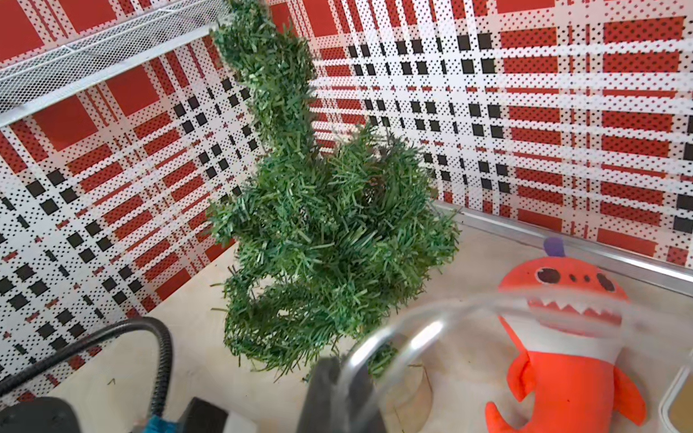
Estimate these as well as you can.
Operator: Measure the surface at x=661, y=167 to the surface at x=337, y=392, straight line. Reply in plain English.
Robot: A string stretched from the surface at x=661, y=167 to the surface at x=337, y=392 would measure 54.3 cm.
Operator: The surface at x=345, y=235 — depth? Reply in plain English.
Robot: The distance from the camera to the surface at x=345, y=235 comes out to 31.3 cm.
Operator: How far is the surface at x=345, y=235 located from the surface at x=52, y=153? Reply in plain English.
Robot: The distance of the surface at x=345, y=235 from the surface at x=52, y=153 is about 56.2 cm.
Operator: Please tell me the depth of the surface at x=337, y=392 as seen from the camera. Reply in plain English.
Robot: The z-distance from the camera to the surface at x=337, y=392 is 8.7 cm.
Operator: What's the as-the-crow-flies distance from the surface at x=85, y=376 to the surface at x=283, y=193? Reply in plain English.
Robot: The surface at x=85, y=376 and the surface at x=283, y=193 sit about 57.4 cm from each other.
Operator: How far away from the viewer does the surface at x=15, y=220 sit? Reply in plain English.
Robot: The depth of the surface at x=15, y=220 is 58.4 cm.
